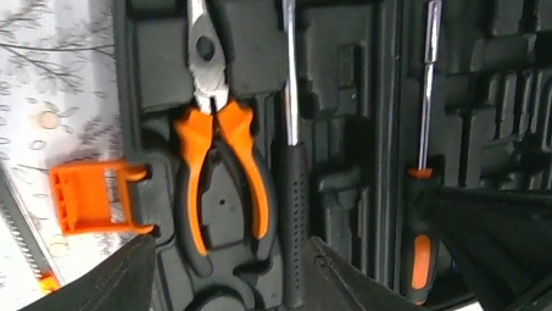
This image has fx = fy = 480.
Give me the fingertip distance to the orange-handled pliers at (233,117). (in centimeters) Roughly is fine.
The fingertips are 11 cm from the orange-handled pliers at (233,117).
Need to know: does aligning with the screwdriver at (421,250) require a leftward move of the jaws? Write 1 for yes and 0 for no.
0
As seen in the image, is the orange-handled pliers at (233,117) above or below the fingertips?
The orange-handled pliers at (233,117) appears above the fingertips in the image.
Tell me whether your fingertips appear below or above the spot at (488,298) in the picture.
The fingertips appear above the spot at (488,298) in the picture.
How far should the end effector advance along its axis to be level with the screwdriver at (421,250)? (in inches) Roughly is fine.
I'd say 3 in.
